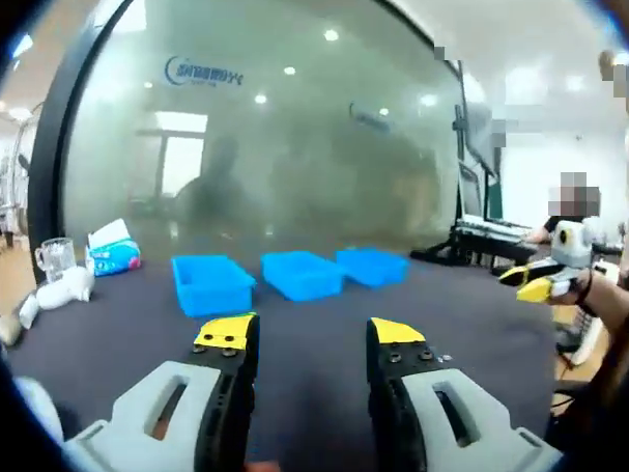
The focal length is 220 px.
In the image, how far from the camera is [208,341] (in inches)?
2.92

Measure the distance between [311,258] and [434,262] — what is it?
473mm

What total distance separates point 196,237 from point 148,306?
0.936 ft

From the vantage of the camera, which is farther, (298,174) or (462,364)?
(298,174)

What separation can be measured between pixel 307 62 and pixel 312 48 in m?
0.08

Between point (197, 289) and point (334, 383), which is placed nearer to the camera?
point (334, 383)

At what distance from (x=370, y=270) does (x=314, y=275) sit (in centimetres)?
15.0

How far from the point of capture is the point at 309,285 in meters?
0.38

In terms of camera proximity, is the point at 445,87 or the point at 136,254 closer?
the point at 136,254

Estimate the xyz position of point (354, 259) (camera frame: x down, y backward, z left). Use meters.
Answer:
(0.056, -0.509, -0.094)

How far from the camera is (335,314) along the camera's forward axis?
338mm

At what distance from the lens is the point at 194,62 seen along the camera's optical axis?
0.40m

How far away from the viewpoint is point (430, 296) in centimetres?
40.9

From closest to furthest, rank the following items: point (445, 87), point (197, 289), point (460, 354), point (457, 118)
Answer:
point (460, 354) < point (197, 289) < point (457, 118) < point (445, 87)

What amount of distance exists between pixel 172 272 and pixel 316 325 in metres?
0.35

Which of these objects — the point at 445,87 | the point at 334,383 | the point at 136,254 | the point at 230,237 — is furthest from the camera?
the point at 445,87

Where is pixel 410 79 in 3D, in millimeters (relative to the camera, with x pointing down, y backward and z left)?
(-834, -879, -518)

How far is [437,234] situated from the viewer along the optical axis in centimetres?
120.1

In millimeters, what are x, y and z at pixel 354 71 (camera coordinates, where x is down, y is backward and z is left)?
(-654, -688, -160)

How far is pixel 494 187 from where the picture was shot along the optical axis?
1.08 metres

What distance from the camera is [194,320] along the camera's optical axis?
265 mm

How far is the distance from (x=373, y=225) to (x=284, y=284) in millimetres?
564

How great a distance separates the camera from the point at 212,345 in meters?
0.07
